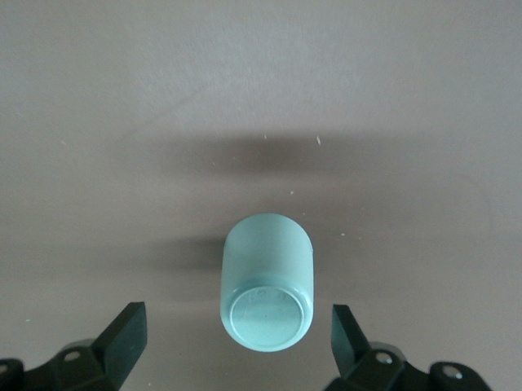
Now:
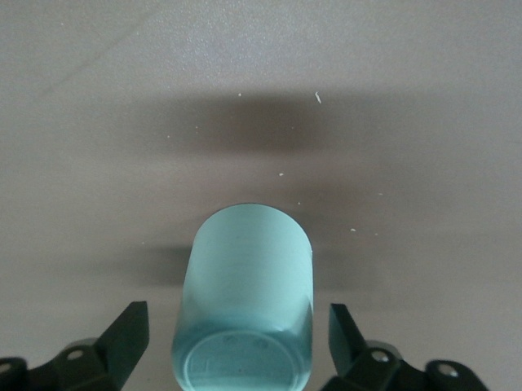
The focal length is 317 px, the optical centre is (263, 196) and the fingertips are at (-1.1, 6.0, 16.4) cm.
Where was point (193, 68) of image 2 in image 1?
[234, 118]
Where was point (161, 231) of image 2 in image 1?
[201, 232]
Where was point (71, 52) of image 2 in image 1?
[153, 106]
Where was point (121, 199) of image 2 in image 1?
[175, 207]
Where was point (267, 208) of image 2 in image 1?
[281, 217]
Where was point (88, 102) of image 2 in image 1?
[159, 138]
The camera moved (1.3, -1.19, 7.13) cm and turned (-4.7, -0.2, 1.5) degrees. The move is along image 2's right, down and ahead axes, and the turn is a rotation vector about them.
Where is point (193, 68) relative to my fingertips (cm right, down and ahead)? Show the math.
Same point in image 1: (234, 118)
Lens distortion: small
Without the rotation = (234, 118) rotated by (4.7, 0.2, -1.5) degrees = (232, 91)
Parallax in x = 232 - 193 = 39 px
Pixels from centre = 232 - 263 = -31 px
Depth = (focal length · move right - pixels from centre · move ahead) / parallax = (317 · 1.3 - (-31) · 7.13) / 39 = (412.1 - (-221.03)) / 39 = 633.13 / 39 = 16.2 cm
Right of the camera = (x - centre x) · depth / focal length = (193 - 263) · 16.2 / 317 = -3.6 cm
Down from the camera = (y - centre y) · depth / focal length = (68 - 196) · 16.2 / 317 = -6.5 cm
From the fingertips = (right, down, depth) - fingertips = (-3.6, -6.5, 16.2) - (-1.1, 6.0, 16.4) = (-2.5, -12.5, -0.2) cm
Would the fingertips close on that exact spot? no
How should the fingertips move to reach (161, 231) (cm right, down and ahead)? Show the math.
Same point in image 1: (201, 232)
Lens distortion: small
Without the rotation = (201, 232) rotated by (4.7, 0.2, -1.5) degrees = (203, 207)
Parallax in x = 203 - 161 = 42 px
Pixels from centre = 203 - 263 = -60 px
Depth = (focal length · move right - pixels from centre · move ahead) / parallax = (317 · 1.3 - (-60) · 7.13) / 42 = (412.1 - (-427.8)) / 42 = 839.9 / 42 = 20.0 cm
Right of the camera = (x - centre x) · depth / focal length = (161 - 263) · 20.0 / 317 = -6.4 cm
Down from the camera = (y - centre y) · depth / focal length = (231 - 196) · 20.0 / 317 = 2.2 cm
From the fingertips = (right, down, depth) - fingertips = (-6.4, 2.2, 20.0) - (-1.1, 6.0, 16.4) = (-5.3, -3.8, 3.6) cm
Would the fingertips close on that exact spot? no
